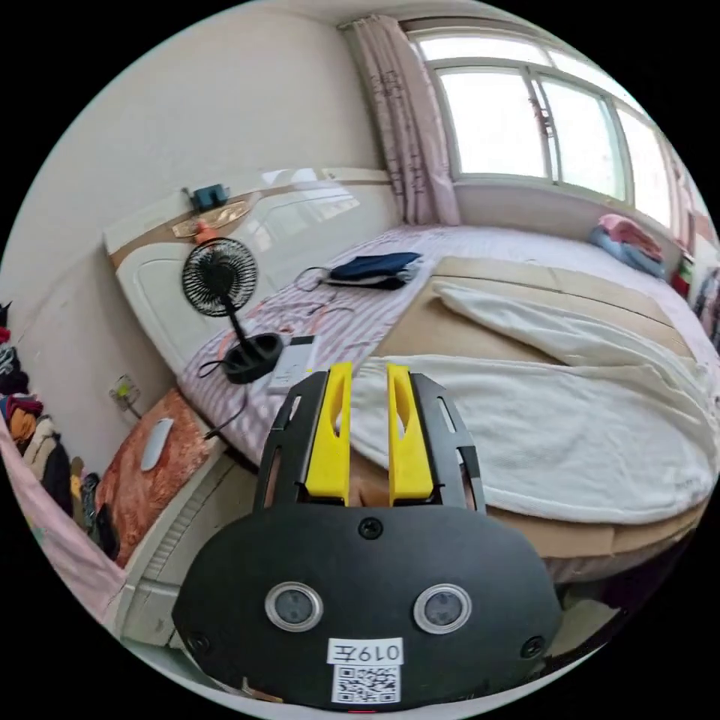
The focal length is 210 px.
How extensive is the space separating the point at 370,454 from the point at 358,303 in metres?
0.51

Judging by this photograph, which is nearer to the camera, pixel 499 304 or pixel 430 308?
pixel 499 304

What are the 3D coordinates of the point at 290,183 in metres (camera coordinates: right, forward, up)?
(-0.347, 0.757, 0.876)

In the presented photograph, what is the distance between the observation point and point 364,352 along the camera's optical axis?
0.48 meters

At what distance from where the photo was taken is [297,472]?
2.58 inches

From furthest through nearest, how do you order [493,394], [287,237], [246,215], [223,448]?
1. [287,237]
2. [246,215]
3. [223,448]
4. [493,394]

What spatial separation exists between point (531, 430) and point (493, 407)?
0.07 meters

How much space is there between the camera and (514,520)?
0.17 metres

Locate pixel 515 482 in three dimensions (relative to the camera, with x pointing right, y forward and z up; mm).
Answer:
(190, 197, -145)

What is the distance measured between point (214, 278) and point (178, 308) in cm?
30.6

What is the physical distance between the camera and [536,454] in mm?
210

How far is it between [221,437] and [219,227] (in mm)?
731

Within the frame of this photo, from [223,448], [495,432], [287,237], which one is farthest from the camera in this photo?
[287,237]

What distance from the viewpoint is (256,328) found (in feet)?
2.10

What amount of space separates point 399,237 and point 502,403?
141.3 cm

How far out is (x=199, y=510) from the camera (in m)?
0.39

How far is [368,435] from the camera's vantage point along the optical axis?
0.30m

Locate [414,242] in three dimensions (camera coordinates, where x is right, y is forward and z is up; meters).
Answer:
(0.323, 1.167, 0.764)

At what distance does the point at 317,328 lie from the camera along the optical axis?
1.974 ft

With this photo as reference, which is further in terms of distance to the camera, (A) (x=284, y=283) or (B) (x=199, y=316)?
(A) (x=284, y=283)

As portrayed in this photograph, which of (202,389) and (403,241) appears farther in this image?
(403,241)

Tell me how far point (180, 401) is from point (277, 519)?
75.0 cm

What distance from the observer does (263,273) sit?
2.528 feet
